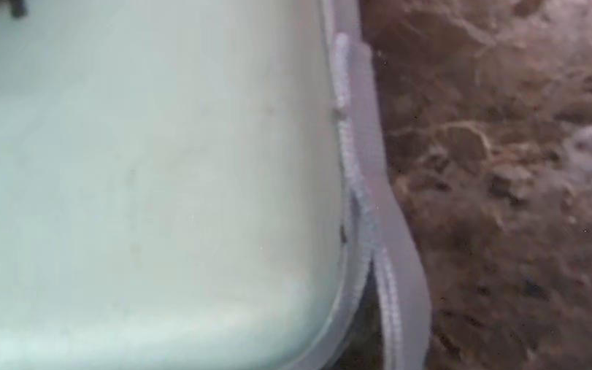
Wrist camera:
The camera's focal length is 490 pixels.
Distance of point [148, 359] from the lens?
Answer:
around 2.8in
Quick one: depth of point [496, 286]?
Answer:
around 4.2in
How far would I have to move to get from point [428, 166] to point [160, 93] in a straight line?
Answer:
around 2.5in
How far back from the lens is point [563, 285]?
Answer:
around 4.2in
